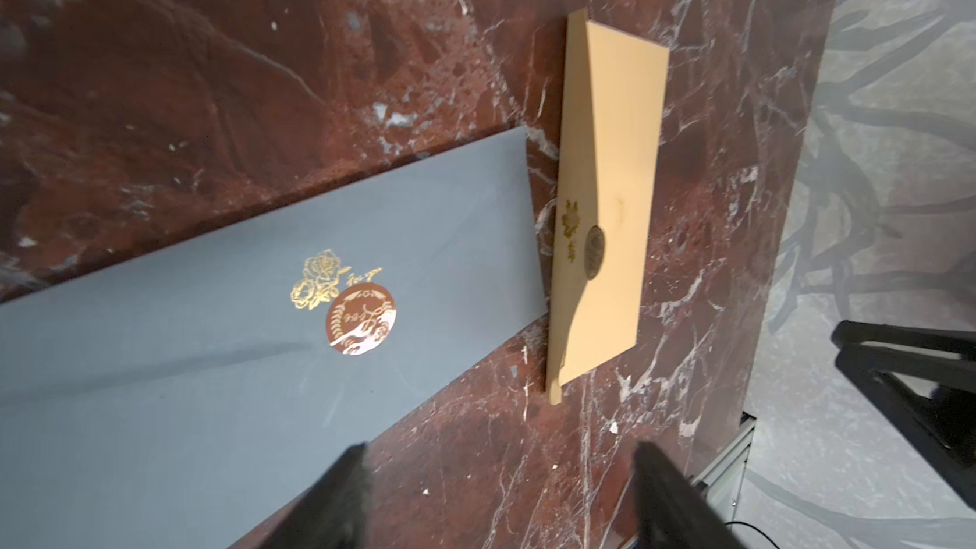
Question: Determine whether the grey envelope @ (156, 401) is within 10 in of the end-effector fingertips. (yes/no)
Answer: yes

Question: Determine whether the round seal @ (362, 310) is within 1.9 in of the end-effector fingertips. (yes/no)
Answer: no

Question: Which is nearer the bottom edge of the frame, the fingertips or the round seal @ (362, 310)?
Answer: the fingertips

